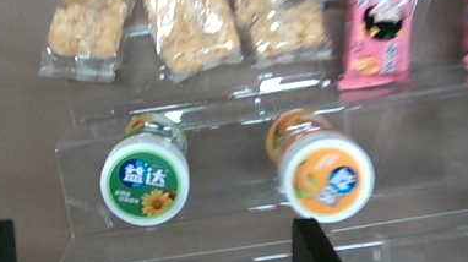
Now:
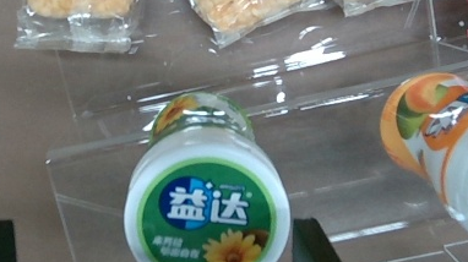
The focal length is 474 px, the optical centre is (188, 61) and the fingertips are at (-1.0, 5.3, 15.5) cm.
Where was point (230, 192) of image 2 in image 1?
[157, 169]
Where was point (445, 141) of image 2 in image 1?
[283, 150]
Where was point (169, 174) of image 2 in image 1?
[125, 157]
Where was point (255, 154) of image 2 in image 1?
[173, 151]
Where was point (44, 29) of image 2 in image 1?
[59, 64]
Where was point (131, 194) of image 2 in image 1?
[104, 167]
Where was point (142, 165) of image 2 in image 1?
[112, 152]
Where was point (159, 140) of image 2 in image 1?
[124, 139]
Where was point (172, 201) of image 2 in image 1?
[125, 172]
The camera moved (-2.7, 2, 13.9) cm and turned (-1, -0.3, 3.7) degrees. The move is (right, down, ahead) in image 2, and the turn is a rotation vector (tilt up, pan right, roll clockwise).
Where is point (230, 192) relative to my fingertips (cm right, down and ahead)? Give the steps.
Same point in image 1: (157, 169)
Lens distortion: small
Without the rotation = (157, 169) rotated by (1, 0.3, -3.7) degrees = (166, 162)
Shift in x = 166 - 230 = -64 px
Pixels from centre = 166 - 188 = -22 px
Depth = (focal length * move right - pixels from centre * move ahead) / shift = (474 * (-2.7) - (-22) * 13.9) / (-64) = (-1279.8 - (-305.8)) / (-64) = -974 / (-64) = 15.2 cm
Right of the camera = (x - centre x) * depth / focal length = (230 - 188) * 15.2 / 474 = 1.3 cm
Down from the camera = (y - centre y) * depth / focal length = (192 - 61) * 15.2 / 474 = 4.2 cm
Offset = (right, down, depth) - fingertips = (1.3, 4.2, 15.2) - (-1.0, 5.3, 15.5) = (2.3, -1.1, -0.3) cm
Between the fingers? maybe
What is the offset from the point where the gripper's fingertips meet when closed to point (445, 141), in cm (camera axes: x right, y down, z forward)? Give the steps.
Same point in image 1: (283, 150)
Lens distortion: small
Without the rotation = (283, 150) rotated by (1, 0.3, -3.7) degrees = (291, 135)
Shift in x = 291 - 445 = -154 px
Pixels from centre = 291 - 188 = 103 px
Depth = (focal length * move right - pixels from centre * move ahead) / shift = (474 * (-2.7) - 103 * 13.9) / (-154) = (-1279.8 - 1431.7) / (-154) = -2711.5 / (-154) = 17.6 cm
Right of the camera ~ 9.7 cm
Down from the camera ~ 3.0 cm
Offset = (right, down, depth) - fingertips = (9.7, 3.0, 17.6) - (-1.0, 5.3, 15.5) = (10.7, -2.3, 2.1) cm
Between the fingers? no
